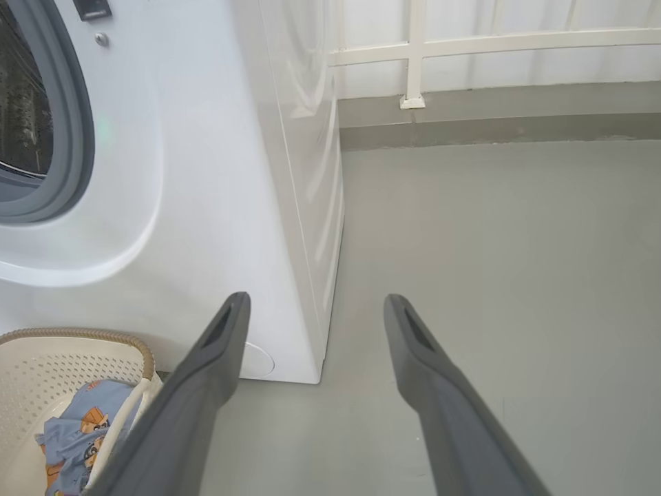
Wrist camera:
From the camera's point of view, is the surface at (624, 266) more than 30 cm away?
Yes
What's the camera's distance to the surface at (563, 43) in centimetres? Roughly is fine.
I'd say 81 cm.
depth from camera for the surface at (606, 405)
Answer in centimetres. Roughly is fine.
Roughly 41 cm.
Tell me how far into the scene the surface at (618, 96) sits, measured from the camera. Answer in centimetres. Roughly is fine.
The surface at (618, 96) sits about 86 cm away.
